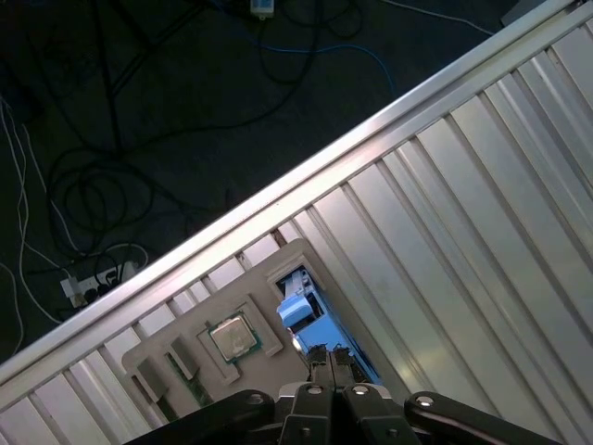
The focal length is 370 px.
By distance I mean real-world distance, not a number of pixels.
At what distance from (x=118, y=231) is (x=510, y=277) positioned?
111.2 centimetres

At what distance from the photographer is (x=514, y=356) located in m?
0.353

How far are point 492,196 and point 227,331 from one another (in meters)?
0.281

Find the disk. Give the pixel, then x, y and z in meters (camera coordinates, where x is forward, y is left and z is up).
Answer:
[320,335], at (0.204, -0.013, -0.060)

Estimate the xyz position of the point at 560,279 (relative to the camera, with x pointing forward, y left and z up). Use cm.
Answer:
(35.4, -25.8, -5.1)

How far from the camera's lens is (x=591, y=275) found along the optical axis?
0.355 meters

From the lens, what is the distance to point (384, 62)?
1176mm

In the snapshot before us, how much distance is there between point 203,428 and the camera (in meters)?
0.095

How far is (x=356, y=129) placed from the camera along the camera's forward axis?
34.8 cm

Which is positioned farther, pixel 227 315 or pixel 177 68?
pixel 177 68

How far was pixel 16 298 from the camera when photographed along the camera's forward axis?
3.801 ft

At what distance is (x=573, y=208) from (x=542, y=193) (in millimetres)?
34

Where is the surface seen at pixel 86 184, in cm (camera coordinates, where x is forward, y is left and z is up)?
(114.8, 66.2, 13.3)

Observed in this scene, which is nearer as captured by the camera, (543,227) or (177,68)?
(543,227)

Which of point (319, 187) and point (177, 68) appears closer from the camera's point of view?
point (319, 187)

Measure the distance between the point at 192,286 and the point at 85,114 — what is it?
105.6 centimetres

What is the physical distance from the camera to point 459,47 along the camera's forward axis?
3.900 feet

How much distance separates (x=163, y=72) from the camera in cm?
114.3
